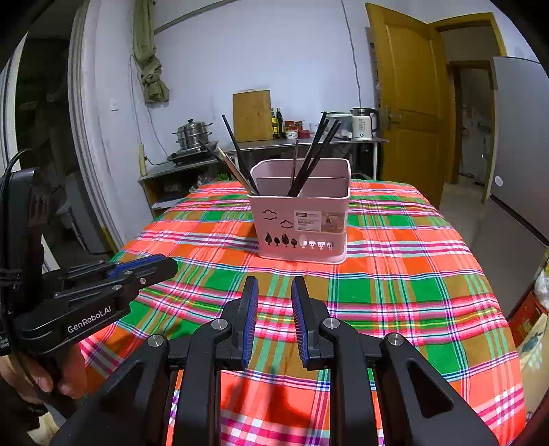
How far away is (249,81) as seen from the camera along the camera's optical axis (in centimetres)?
143.7

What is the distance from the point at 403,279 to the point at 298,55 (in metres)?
1.879

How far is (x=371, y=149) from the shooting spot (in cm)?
138.9

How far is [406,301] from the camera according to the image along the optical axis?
0.225 m

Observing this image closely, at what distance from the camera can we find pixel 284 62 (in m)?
1.358

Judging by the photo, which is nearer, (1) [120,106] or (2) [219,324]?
(2) [219,324]

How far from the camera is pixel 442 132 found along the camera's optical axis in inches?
51.75

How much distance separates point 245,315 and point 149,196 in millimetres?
1651

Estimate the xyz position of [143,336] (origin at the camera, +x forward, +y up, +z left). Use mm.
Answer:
(221, -144, 176)

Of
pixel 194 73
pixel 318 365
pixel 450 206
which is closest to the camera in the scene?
pixel 318 365

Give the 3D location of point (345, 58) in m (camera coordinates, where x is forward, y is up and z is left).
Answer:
(1.311, 1.511, -0.636)

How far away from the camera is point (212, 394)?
0.046 metres

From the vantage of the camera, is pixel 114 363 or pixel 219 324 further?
pixel 114 363

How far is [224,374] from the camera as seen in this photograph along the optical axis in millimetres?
182

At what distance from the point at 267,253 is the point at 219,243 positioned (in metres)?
0.103

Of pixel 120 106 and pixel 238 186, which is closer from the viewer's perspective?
pixel 238 186

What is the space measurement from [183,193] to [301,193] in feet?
4.580

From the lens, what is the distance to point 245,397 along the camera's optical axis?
0.520 ft

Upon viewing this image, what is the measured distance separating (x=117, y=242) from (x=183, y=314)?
1.345 meters

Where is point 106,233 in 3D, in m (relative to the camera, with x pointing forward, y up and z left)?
(1.175, -0.020, 1.197)

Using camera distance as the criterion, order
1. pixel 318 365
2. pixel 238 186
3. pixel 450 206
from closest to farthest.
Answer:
pixel 318 365 → pixel 238 186 → pixel 450 206

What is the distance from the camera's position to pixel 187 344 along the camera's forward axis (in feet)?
0.225

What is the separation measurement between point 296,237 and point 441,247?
0.267 meters
